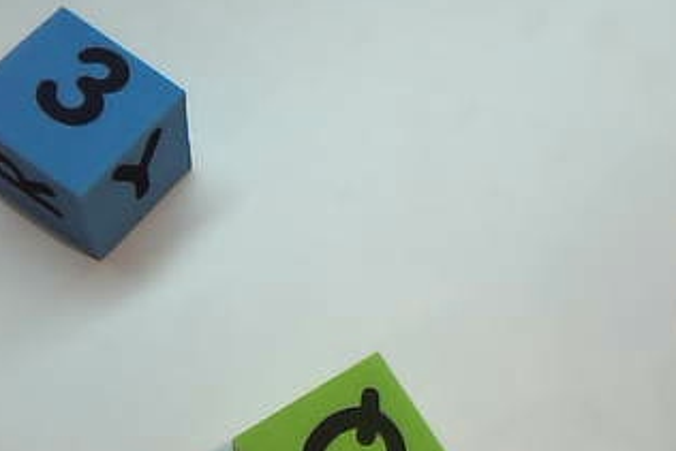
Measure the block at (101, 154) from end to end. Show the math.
Actual size ≈ 6.7 cm
Edges: (5, 58), (153, 206)
Apparent size = sqrt((153 - 5)^2 + (206 - 58)^2) = 209 px
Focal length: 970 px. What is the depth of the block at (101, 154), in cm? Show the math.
Depth = focal length * actual size / apparent size = 970 * 6.7 / 209 = 31.1 cm
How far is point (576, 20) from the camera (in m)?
0.425
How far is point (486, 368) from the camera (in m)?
0.360
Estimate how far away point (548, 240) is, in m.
0.384
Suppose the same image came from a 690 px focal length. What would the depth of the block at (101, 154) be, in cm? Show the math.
Depth = focal length * actual size / apparent size = 690 * 6.7 / 209 = 22.1 cm
